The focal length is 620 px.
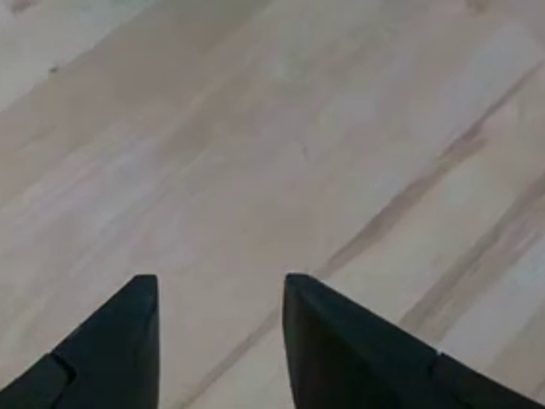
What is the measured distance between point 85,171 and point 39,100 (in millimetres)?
53

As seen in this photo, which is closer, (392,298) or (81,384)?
(81,384)

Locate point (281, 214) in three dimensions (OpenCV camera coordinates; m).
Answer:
(0.003, 0.005, 0.356)

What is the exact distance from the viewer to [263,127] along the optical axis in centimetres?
37.1

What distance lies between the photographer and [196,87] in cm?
37.1

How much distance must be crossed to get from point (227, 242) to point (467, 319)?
13.5 centimetres

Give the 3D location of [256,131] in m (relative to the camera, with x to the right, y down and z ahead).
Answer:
(-0.011, -0.043, 0.370)

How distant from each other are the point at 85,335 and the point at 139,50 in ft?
1.047

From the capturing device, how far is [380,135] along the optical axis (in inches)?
15.13

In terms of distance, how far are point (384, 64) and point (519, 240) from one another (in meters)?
0.129

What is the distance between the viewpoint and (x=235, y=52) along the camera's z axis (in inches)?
15.10

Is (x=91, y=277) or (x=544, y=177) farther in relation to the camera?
(x=544, y=177)

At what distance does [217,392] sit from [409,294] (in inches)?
4.62

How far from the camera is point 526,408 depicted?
6.8cm

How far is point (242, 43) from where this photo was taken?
0.387 m

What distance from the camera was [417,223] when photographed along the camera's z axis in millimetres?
371

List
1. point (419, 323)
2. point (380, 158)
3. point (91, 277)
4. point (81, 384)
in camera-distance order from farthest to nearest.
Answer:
point (380, 158)
point (419, 323)
point (91, 277)
point (81, 384)

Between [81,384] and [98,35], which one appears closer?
[81,384]

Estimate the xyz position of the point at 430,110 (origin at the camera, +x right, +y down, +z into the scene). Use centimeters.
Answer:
(9.3, -5.7, 39.7)

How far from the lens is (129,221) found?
0.337m

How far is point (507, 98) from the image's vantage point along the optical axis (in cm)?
40.9

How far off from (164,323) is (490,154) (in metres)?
0.217

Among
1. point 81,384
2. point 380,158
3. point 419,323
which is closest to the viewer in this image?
point 81,384
